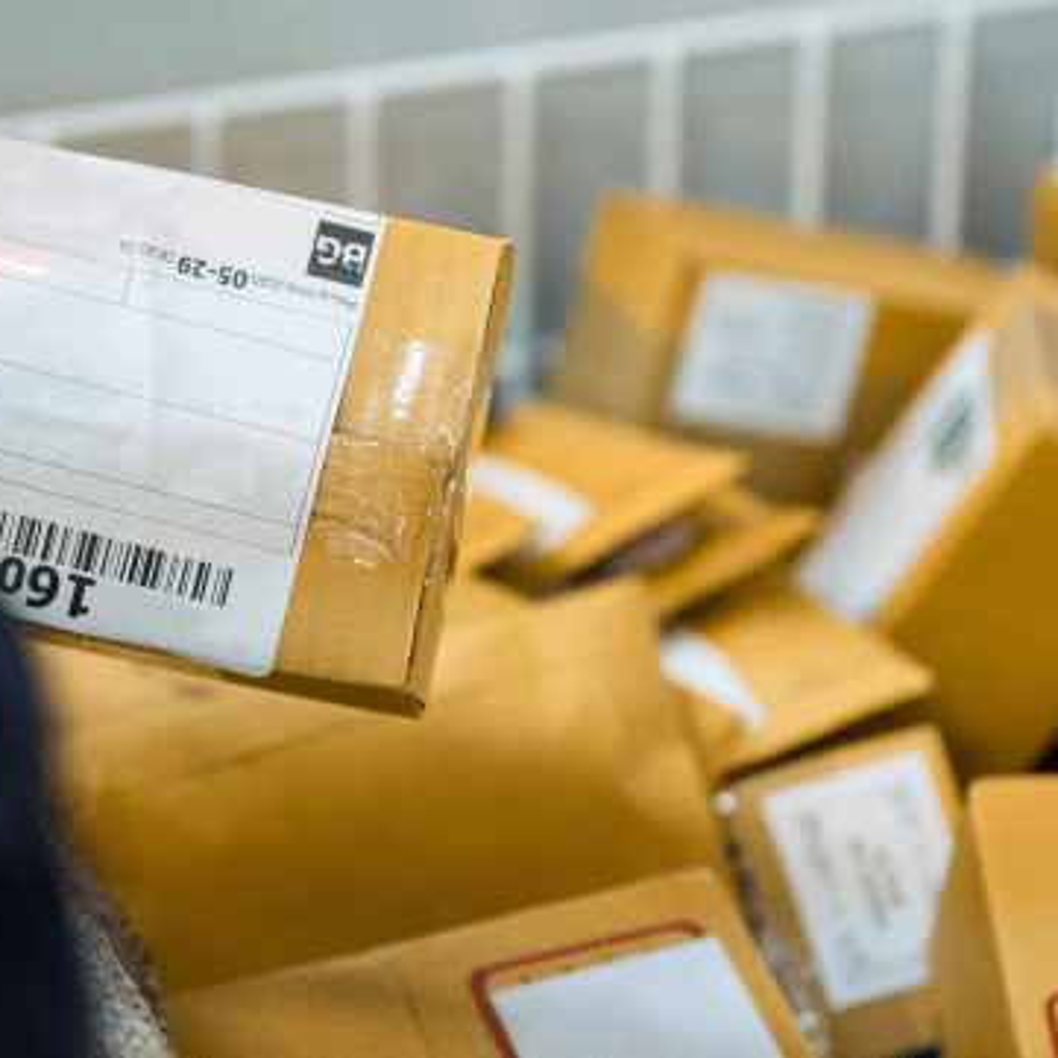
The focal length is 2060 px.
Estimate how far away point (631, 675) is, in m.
0.62
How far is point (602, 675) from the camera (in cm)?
61.5
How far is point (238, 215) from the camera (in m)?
0.49
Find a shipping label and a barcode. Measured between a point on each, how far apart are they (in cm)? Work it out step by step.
Shipping label: at (130, 385), depth ≈ 48.2 cm
Barcode: at (77, 549), depth ≈ 48.5 cm
Gap across the image ≈ 4.0 cm
Depth gap = 48.5 - 48.2 = 0.3 cm
Distance = √(gap across the image² + depth gap²) = √(4.0² + 0.3²) = 4.0 cm
